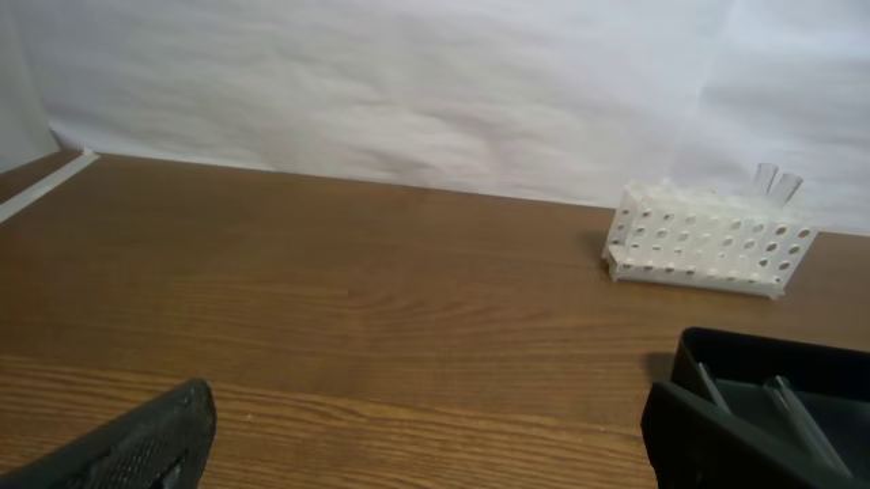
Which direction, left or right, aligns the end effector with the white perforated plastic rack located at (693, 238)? Should be right.
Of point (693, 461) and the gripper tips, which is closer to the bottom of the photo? Point (693, 461) is closer to the bottom edge than the gripper tips.
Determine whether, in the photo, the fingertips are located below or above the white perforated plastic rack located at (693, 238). The fingertips appear below the white perforated plastic rack located at (693, 238) in the photo.
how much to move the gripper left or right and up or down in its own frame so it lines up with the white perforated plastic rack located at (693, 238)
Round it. Shift 26cm to the right and 12cm down.
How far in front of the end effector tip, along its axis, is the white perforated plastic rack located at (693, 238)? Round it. 34cm from the fingertips.
